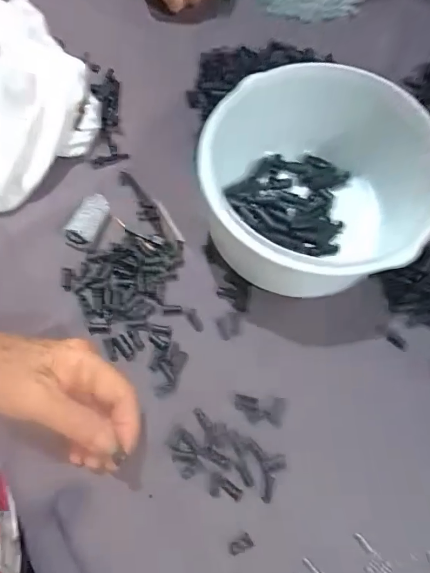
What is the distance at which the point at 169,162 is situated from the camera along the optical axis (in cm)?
37.1

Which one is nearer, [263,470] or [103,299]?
[263,470]

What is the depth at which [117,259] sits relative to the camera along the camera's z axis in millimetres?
327

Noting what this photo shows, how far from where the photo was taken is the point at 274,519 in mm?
257

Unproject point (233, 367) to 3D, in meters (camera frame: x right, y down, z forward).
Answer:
(0.013, 0.063, 0.299)

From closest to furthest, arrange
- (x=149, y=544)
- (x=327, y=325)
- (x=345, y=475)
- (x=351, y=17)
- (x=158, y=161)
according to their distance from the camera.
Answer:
(x=149, y=544) < (x=345, y=475) < (x=327, y=325) < (x=158, y=161) < (x=351, y=17)

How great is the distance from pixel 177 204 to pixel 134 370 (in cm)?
14.8

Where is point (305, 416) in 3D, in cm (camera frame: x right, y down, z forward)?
(6.6, 9.8, 29.2)

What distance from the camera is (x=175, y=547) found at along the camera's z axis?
0.250 metres

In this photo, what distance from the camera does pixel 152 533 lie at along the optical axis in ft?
0.825

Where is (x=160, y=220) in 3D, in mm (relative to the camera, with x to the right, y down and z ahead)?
(-48, -53, 347)

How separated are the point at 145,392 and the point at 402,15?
1.512 feet

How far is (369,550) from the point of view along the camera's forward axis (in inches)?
10.04

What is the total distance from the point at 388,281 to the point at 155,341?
0.614 ft

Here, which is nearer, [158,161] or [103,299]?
[103,299]

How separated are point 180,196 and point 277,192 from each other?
0.082m

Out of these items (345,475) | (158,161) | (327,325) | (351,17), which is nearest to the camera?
(345,475)

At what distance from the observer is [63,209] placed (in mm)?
344

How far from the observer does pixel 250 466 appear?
26.9 cm

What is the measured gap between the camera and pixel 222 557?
249mm

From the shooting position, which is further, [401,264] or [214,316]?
[214,316]

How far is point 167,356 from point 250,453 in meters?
0.093
